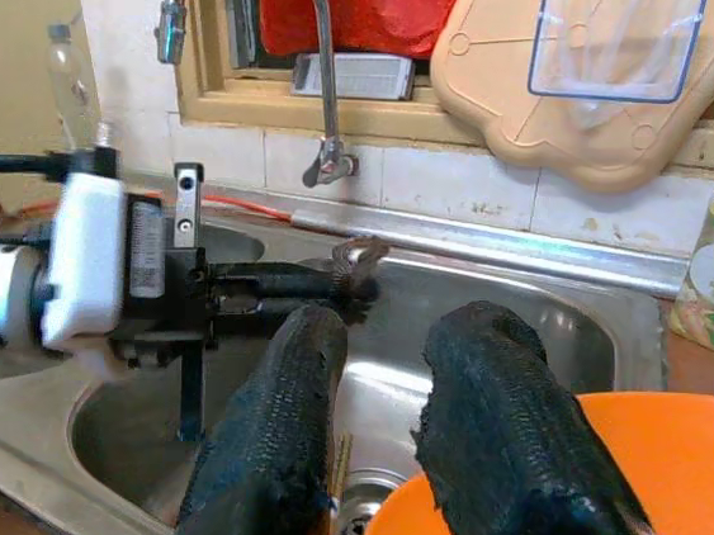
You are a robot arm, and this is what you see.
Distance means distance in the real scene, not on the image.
Q: If I drew a straight line from the spot at (435, 288) to the spot at (504, 448), how long would it be? A rough figure will do. Answer in a sentence.
A: The real-world distance between the spot at (435, 288) and the spot at (504, 448) is approximately 19 inches.
Q: If I'm looking through this camera, how far away is the spot at (620, 22)? A rough figure will do. Answer in a sentence.
A: Seen from the camera, the spot at (620, 22) lies at a depth of 18 inches.
Q: i need the depth for the spot at (709, 214)
A rough figure will do. Answer in a sentence.
A: Seen from the camera, the spot at (709, 214) lies at a depth of 16 inches.
Q: Estimate the camera's range to the spot at (435, 288). A rough figure will do. Answer in a sentence.
A: Seen from the camera, the spot at (435, 288) lies at a depth of 22 inches.
Q: Pick the farther one: the spot at (504, 448) or the spot at (47, 462). Answer in a sentence.
A: Comparing the spot at (504, 448) with the spot at (47, 462), the object at greater depth is the spot at (47, 462).
